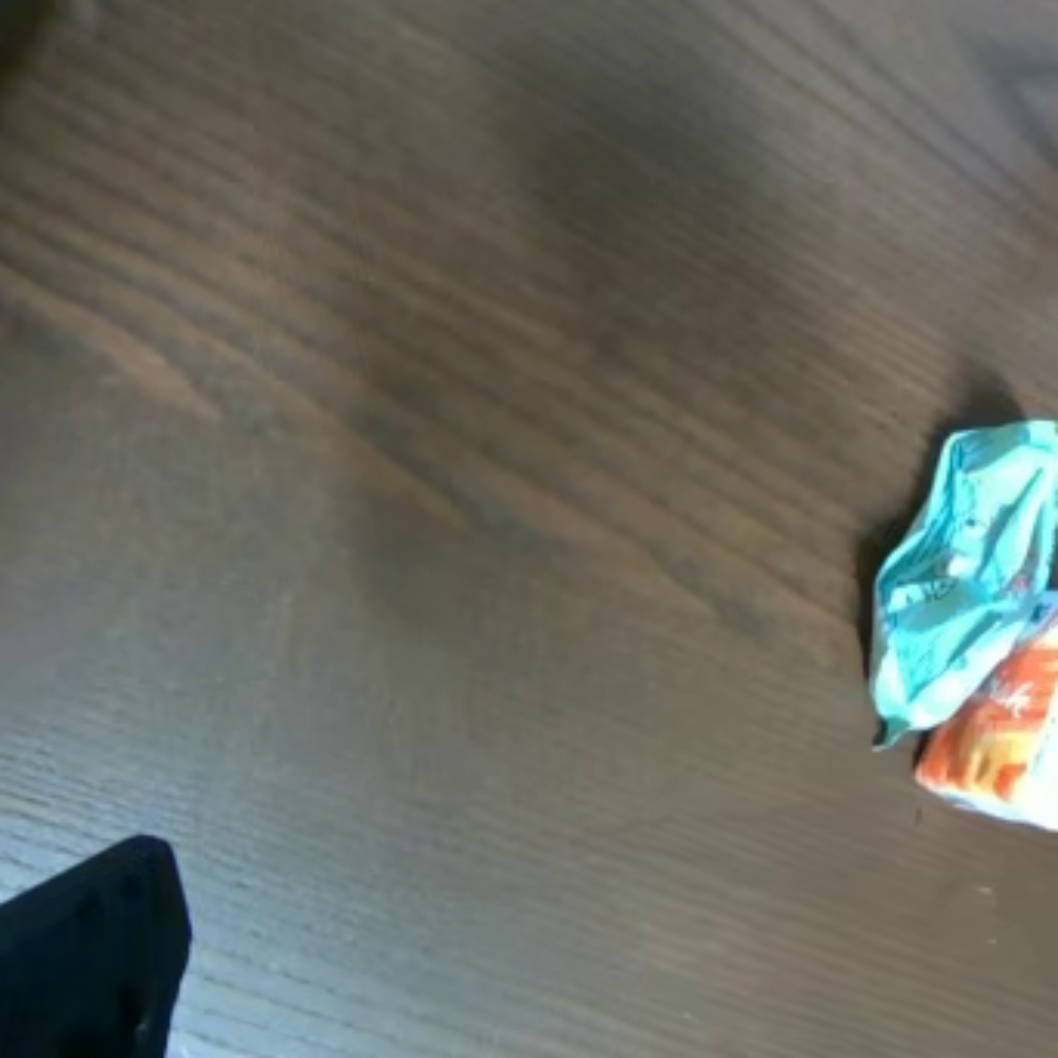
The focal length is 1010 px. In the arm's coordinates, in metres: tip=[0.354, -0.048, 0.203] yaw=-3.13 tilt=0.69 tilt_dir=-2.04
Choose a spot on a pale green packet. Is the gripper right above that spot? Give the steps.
Pale green packet: at (963, 583)
Spot straight below the gripper: (391, 752)
Gap right in the picture ≈ 0.181 m
Gap up in the picture ≈ 0.055 m
Picture right, in the arm's axes = (cos(yaw), sin(yaw)) = (cos(-3.13), sin(-3.13)) = (-1.000, -0.012)
Picture up, in the arm's axes = (-sin(yaw), cos(yaw)) = (0.012, -1.000)
Move = gap right × picture right + gap up × picture up = 0.181 × (-1.000, -0.012) + 0.055 × (0.012, -1.000) = (-0.180, -0.057) m
Target = tip + move = (0.354, -0.048) + (-0.180, -0.057) = (0.174, -0.105) m
Length of the move = √((-0.180)² + (-0.057)²) = 0.189 m
Lined up (within 0.02 m)? 0.189 ≥ 0.02, so no
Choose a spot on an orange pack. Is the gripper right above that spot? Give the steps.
Orange pack: at (1010, 756)
Spot straight below the gripper: (391, 752)
Gap right in the picture ≈ 0.187 m
Gap up in the picture ≈ -0.001 m
Picture right, in the arm's axes = (cos(yaw), sin(yaw)) = (cos(-3.13), sin(-3.13)) = (-1.000, -0.012)
Picture up, in the arm's axes = (-sin(yaw), cos(yaw)) = (0.012, -1.000)
Move = gap right × picture right + gap up × picture up = 0.187 × (-1.000, -0.012) + (-0.001) × (0.012, -1.000) = (-0.187, -0.001) m
Target = tip + move = (0.354, -0.048) + (-0.187, -0.001) = (0.167, -0.049) m
Length of the move = √((-0.187)² + (-0.001)²) = 0.187 m
Lined up (within 0.02 m)? 0.187 ≥ 0.02, so no
